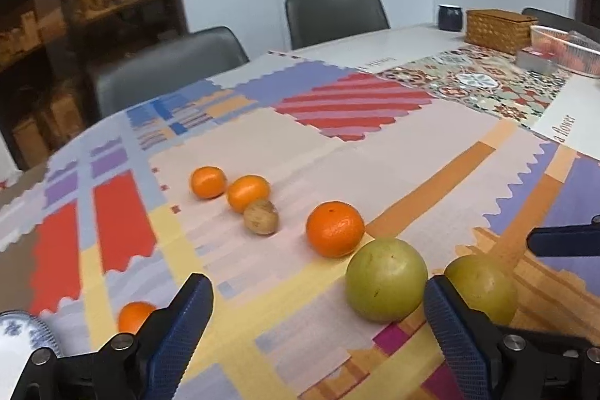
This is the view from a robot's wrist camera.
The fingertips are 6.8 centimetres off the work surface.
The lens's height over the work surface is 17.7 centimetres.
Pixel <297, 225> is 0.0 centimetres above the work surface.
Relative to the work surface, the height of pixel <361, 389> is 0.0 centimetres.
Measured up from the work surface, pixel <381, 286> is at 3.5 centimetres.
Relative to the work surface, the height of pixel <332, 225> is 3.0 centimetres.
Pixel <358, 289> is 2.9 centimetres above the work surface.
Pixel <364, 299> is 2.6 centimetres above the work surface.
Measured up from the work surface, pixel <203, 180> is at 2.3 centimetres.
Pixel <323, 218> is 3.2 centimetres above the work surface.
